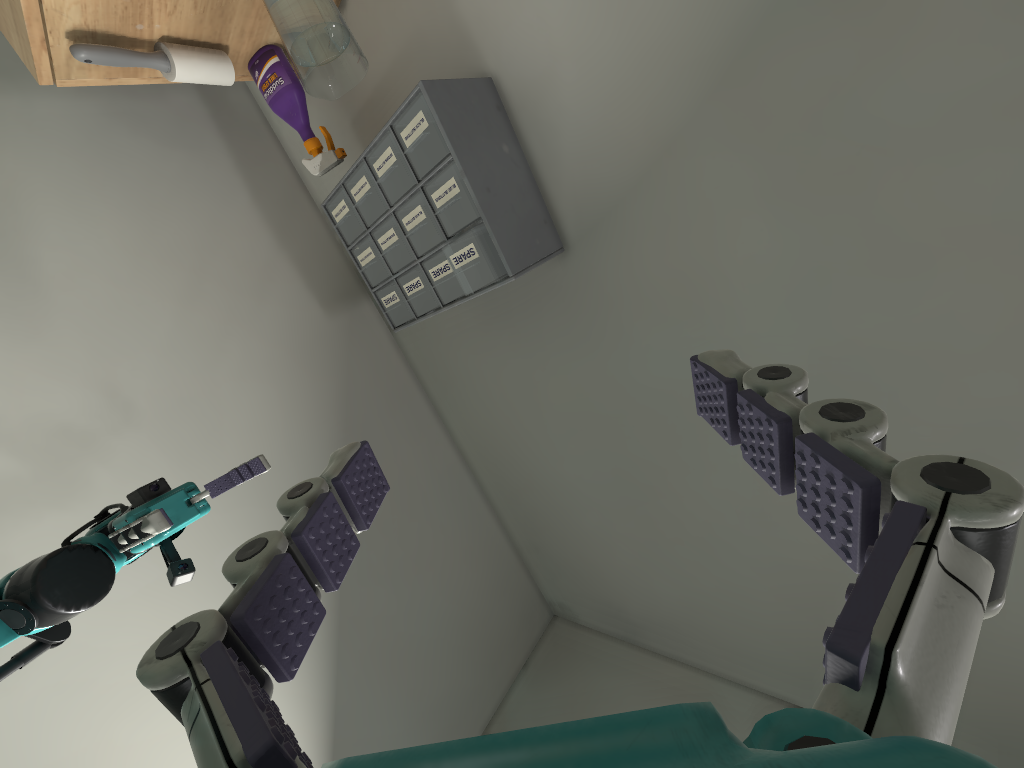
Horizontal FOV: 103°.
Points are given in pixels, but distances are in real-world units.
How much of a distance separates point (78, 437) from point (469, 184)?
0.874m

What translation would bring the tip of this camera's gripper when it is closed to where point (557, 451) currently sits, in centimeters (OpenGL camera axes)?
(11.2, -15.9, -91.8)

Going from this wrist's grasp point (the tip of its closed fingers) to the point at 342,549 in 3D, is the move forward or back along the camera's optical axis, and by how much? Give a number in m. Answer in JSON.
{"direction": "back", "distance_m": 0.027}

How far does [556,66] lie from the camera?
1.999 feet

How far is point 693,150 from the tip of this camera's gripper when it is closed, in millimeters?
582

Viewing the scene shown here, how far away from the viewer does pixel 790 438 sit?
95mm

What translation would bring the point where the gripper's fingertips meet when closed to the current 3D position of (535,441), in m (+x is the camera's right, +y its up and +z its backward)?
(0.057, -0.138, -0.952)

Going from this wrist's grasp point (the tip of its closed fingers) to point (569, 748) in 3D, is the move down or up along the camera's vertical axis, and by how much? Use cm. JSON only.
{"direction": "down", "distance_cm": 2.1}

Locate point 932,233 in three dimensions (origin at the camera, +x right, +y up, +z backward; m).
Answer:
(0.476, 0.170, -0.467)

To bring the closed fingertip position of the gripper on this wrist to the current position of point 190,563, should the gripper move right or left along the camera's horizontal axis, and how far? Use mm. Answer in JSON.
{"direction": "left", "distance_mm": 439}

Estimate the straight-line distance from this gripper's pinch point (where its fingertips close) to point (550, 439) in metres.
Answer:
0.923

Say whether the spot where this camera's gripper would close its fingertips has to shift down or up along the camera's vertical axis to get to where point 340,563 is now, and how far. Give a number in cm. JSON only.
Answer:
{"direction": "down", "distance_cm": 3.7}

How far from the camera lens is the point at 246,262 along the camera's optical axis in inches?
39.79

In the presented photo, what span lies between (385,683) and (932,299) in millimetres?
1392

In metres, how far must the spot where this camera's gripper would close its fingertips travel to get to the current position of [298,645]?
0.090

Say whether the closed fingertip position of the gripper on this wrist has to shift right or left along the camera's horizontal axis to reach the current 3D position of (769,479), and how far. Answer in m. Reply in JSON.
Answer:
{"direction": "right", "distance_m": 0.058}

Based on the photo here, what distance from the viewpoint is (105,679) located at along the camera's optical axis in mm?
768

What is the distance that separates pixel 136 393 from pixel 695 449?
1.135 meters

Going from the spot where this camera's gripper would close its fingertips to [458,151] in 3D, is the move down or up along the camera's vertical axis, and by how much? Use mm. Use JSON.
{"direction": "up", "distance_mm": 355}

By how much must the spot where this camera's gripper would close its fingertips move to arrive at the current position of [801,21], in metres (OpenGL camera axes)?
(0.306, 0.406, -0.296)
